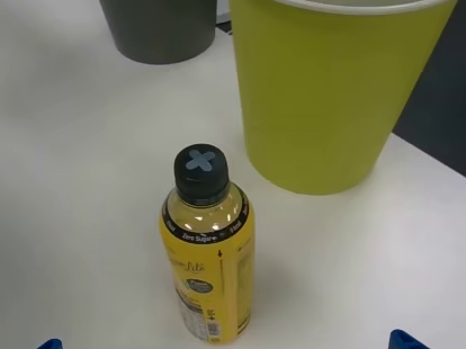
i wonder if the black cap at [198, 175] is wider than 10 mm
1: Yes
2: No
1
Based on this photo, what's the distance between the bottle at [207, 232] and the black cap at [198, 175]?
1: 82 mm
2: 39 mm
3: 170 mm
2
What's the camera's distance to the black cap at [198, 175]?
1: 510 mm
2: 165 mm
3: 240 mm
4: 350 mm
3
